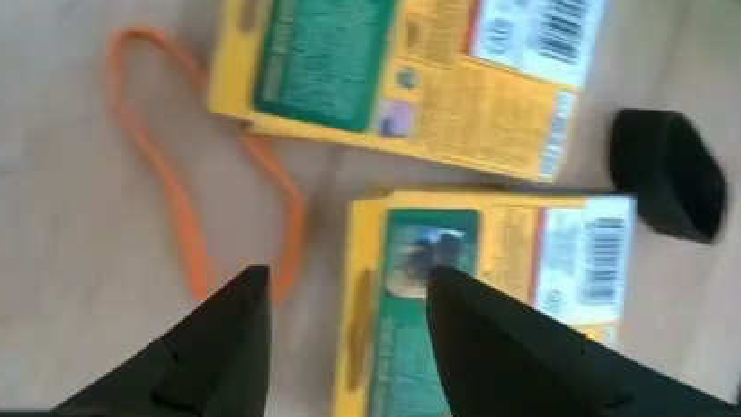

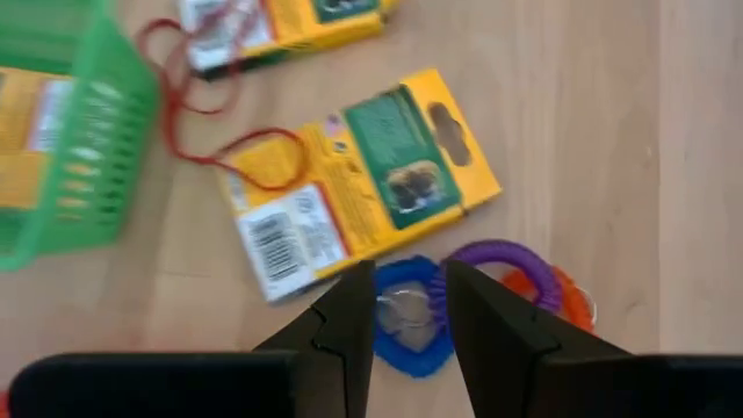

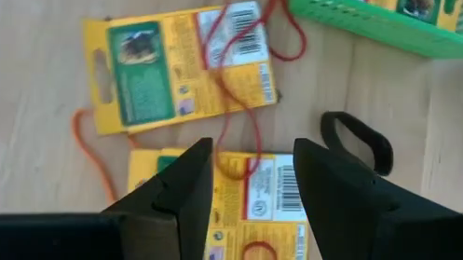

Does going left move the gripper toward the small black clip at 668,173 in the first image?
no

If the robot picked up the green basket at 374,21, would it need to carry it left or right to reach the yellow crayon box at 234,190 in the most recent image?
left

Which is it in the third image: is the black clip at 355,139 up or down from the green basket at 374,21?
down

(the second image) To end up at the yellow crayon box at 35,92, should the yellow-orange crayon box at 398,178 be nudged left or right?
left

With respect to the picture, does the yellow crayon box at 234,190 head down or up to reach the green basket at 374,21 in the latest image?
up

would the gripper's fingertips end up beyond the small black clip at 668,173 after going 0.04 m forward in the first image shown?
no

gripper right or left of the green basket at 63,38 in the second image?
right

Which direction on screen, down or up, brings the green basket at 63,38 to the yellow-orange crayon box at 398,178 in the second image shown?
down

